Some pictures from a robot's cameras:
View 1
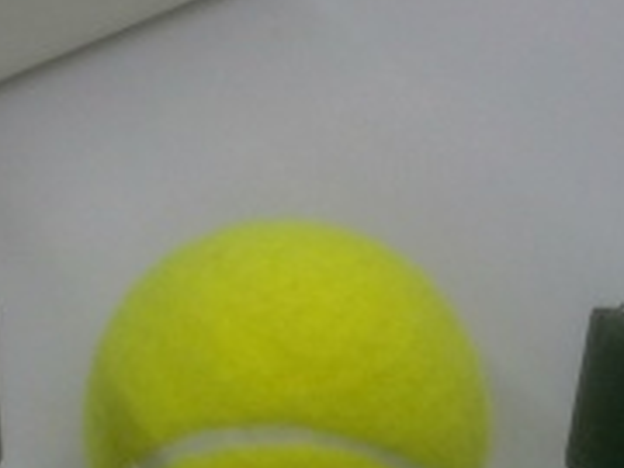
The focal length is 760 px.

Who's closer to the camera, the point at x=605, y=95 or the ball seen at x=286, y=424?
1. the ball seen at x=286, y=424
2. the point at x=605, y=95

1

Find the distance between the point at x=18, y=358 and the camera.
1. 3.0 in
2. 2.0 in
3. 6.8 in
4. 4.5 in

3

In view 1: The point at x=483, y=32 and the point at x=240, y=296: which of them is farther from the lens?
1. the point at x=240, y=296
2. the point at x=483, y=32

2

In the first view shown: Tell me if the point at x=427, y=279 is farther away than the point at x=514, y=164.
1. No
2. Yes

1

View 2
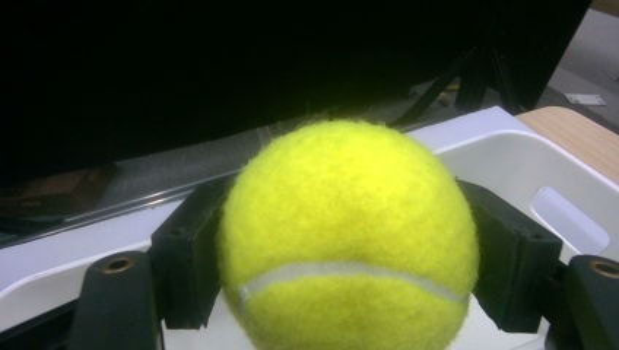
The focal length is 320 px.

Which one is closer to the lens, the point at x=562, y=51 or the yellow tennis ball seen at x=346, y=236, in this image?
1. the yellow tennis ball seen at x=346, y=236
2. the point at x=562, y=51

1

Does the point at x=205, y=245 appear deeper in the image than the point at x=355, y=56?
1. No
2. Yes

1

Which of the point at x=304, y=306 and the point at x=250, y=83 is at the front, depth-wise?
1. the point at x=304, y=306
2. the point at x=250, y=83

1

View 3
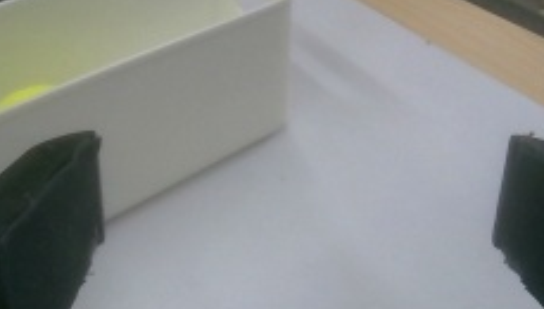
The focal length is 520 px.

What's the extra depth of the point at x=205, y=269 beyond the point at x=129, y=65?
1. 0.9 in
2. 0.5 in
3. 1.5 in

3

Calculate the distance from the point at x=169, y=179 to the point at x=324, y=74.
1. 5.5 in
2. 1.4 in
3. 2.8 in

1

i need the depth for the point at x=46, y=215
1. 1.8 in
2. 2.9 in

2

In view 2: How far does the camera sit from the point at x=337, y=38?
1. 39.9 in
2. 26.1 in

1

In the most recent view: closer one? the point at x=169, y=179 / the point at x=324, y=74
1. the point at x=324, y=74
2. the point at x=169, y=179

2

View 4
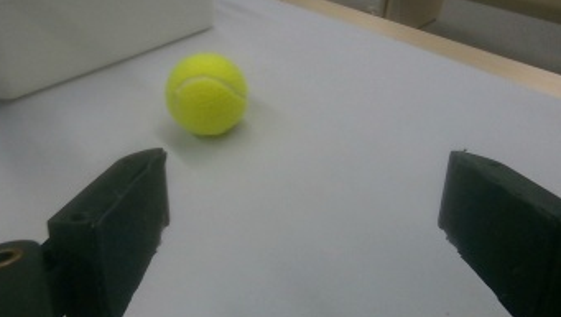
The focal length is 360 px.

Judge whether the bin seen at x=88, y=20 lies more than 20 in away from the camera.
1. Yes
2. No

2

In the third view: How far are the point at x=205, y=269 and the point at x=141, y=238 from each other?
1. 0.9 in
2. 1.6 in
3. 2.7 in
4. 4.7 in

2

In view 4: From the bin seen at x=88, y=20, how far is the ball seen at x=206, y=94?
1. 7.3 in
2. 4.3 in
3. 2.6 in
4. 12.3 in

1

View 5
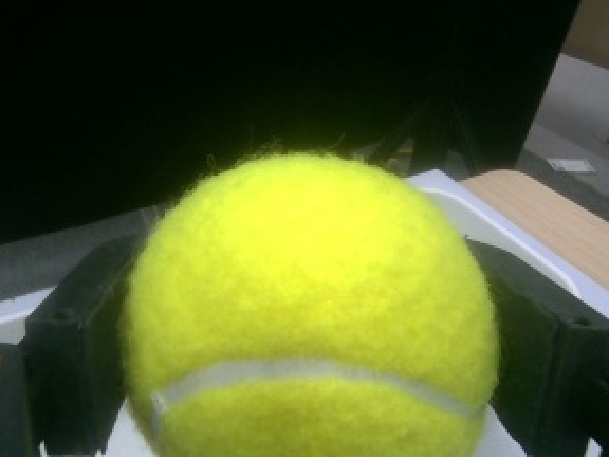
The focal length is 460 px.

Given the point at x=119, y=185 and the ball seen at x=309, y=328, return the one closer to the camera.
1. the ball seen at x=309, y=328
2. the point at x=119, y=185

1

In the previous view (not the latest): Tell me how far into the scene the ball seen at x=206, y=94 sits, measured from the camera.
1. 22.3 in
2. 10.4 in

2

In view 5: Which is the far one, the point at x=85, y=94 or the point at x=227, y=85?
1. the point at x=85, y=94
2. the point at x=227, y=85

2

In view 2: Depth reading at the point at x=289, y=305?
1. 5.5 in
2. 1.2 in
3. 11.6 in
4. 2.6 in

4

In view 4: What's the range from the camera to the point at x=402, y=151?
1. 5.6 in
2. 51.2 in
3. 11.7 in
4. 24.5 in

3

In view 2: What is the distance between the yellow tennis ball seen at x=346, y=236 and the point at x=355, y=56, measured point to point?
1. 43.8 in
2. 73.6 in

1

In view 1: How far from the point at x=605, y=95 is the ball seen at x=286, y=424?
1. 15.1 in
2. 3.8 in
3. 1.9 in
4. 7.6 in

4

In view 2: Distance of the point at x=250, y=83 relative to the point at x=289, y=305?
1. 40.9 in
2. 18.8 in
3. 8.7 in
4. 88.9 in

1

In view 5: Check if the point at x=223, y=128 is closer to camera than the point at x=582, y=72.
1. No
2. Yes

2

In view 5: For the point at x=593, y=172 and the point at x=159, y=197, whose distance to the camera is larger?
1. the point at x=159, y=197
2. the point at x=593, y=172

2

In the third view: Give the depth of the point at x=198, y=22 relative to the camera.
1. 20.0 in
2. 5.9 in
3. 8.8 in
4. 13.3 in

4

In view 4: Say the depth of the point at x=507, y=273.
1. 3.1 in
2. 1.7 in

1

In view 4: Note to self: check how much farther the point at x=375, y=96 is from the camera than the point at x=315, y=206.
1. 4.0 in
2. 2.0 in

1

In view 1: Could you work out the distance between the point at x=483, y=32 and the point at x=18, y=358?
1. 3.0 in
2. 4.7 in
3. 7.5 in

3

